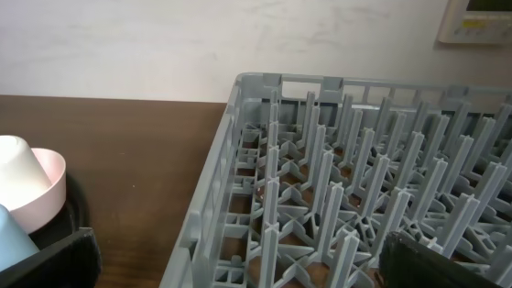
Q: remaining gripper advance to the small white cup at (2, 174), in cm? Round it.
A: 16
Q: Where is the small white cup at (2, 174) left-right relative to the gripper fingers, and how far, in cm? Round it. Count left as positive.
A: +22
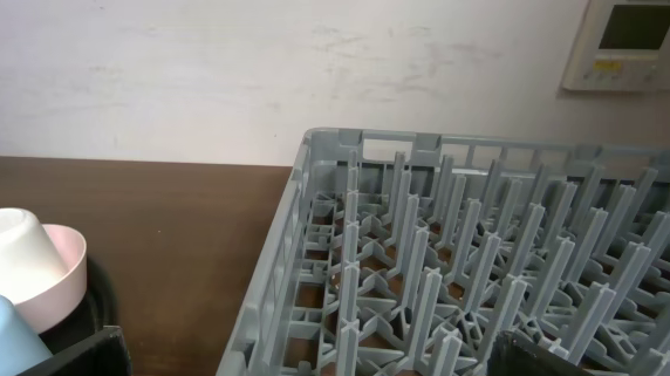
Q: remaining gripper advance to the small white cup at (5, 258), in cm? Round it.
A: 16
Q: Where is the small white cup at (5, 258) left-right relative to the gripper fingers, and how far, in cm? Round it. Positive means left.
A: +22
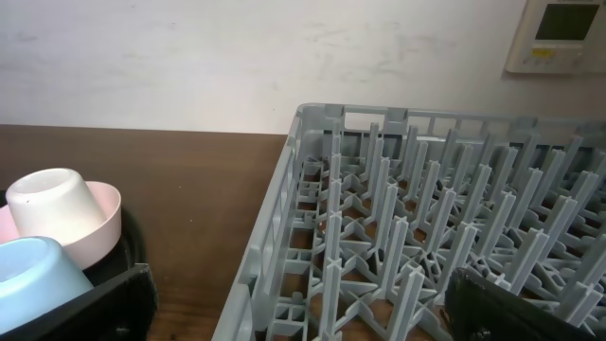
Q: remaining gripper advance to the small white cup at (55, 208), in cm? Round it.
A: 16
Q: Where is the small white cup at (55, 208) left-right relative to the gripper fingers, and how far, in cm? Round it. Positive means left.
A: +22
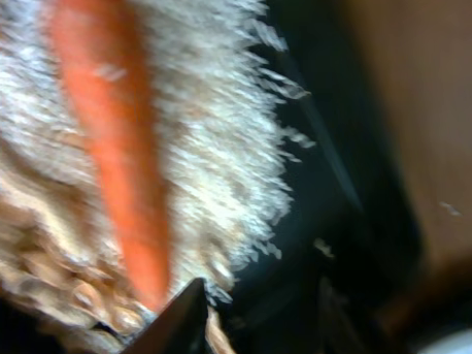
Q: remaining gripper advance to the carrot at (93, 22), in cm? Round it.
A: 4
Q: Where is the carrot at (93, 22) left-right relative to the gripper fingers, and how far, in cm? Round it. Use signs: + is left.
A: +5
